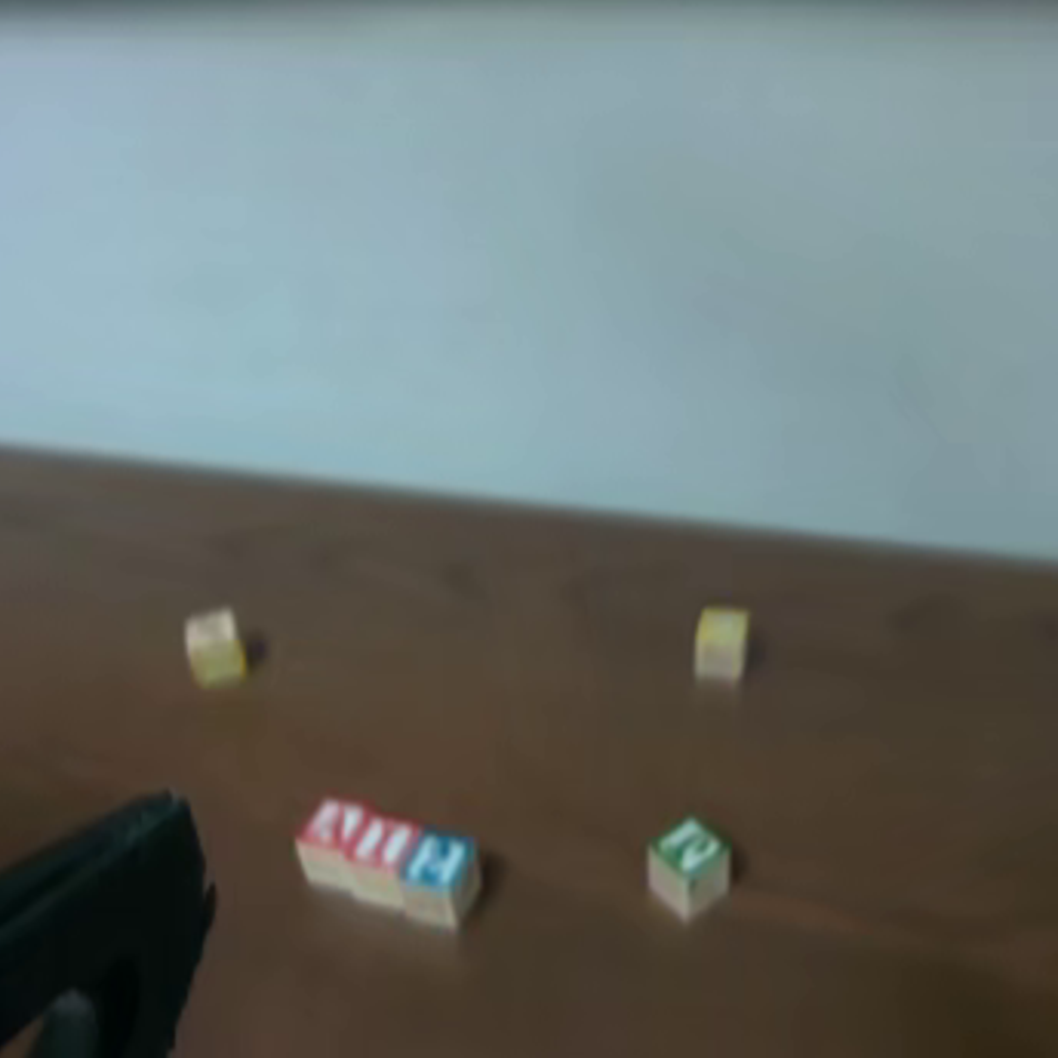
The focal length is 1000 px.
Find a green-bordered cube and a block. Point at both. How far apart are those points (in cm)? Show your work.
Green-bordered cube: pixel (687, 856), depth ≈ 48.9 cm
Block: pixel (441, 871), depth ≈ 48.3 cm
Difference in the image plane ≈ 12.0 cm
Depth difference = 48.9 - 48.3 = 0.6 cm
Distance = √(difference in the image plane² + depth difference²) = √(12.0² + 0.6²) = 12.0 cm
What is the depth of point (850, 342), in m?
0.706
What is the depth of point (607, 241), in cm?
71.8
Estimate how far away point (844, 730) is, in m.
0.599
